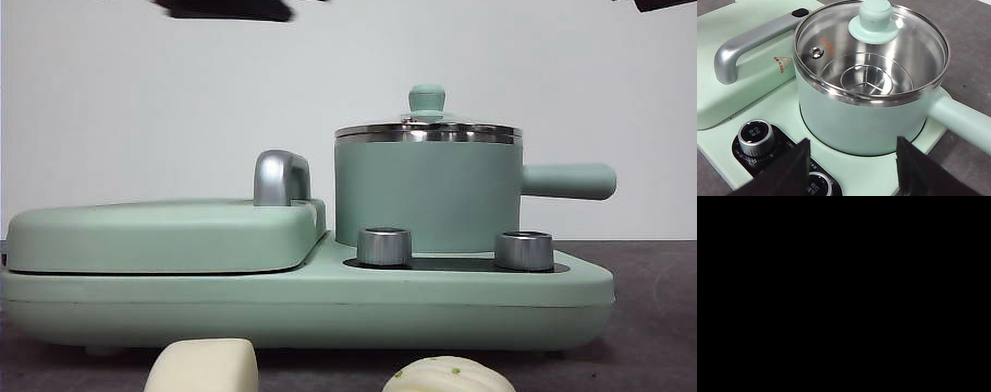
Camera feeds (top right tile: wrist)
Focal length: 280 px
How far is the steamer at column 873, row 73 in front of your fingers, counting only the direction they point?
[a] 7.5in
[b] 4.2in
[a]
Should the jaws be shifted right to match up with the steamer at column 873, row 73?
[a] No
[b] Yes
[b]
